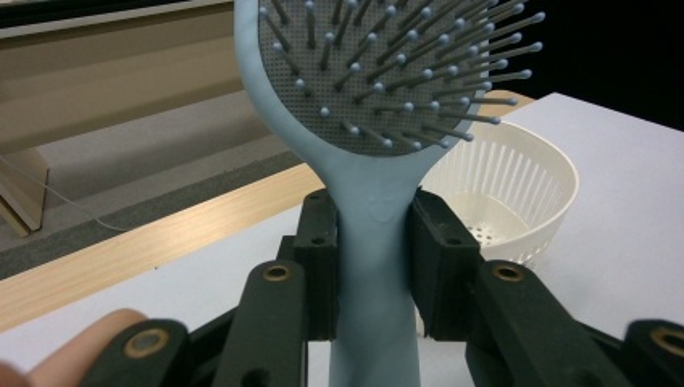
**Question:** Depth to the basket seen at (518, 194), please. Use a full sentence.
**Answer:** The basket seen at (518, 194) is at a depth of 279 millimetres.

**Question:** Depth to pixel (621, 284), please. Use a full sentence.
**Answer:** Pixel (621, 284) is at a depth of 270 millimetres.

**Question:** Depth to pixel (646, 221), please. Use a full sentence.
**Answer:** Pixel (646, 221) is at a depth of 321 millimetres.

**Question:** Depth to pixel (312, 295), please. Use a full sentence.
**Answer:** Pixel (312, 295) is at a depth of 79 millimetres.

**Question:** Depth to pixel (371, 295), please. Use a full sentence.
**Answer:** Pixel (371, 295) is at a depth of 92 millimetres.

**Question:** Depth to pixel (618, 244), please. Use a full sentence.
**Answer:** Pixel (618, 244) is at a depth of 302 millimetres.

